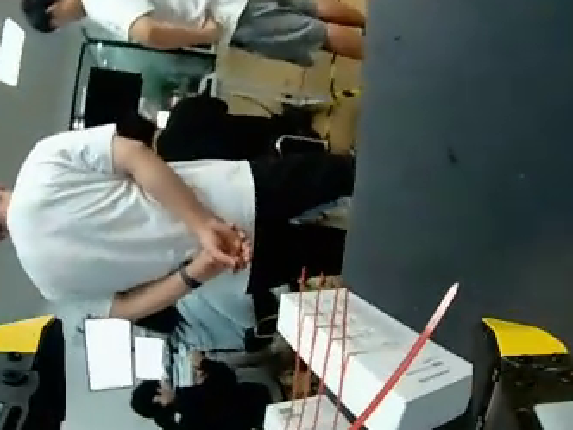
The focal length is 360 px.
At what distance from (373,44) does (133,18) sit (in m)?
0.78

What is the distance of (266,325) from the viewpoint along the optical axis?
1481 mm

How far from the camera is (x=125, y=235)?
2.681 ft

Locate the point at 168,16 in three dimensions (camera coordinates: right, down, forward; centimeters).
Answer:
(-39.6, -65.7, 104.0)

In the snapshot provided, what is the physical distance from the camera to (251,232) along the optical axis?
37.20 inches

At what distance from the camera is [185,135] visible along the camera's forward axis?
1.40 meters

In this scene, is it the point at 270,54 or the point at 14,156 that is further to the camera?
the point at 14,156

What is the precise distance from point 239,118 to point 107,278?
0.91 metres

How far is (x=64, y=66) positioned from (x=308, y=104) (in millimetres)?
3988

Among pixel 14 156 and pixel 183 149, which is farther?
pixel 14 156

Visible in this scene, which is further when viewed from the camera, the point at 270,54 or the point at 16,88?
the point at 16,88

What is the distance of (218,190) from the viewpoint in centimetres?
91.5

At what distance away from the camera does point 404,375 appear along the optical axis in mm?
320

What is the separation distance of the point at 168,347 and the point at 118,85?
1.87m

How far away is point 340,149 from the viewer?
6.739ft

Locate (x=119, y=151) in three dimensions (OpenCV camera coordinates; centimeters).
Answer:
(-39.9, -14.5, 79.7)

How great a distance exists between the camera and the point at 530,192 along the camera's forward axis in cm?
28.4

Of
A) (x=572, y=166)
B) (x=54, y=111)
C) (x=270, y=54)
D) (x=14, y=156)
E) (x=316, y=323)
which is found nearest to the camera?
(x=572, y=166)

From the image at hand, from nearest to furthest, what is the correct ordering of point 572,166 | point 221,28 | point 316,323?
point 572,166 → point 316,323 → point 221,28

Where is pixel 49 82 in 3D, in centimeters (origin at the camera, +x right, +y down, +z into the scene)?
(-308.1, -163.5, 375.0)

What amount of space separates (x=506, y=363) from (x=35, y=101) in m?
4.75

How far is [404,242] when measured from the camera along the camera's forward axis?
45.1 cm

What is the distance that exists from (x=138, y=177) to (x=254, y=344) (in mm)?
959
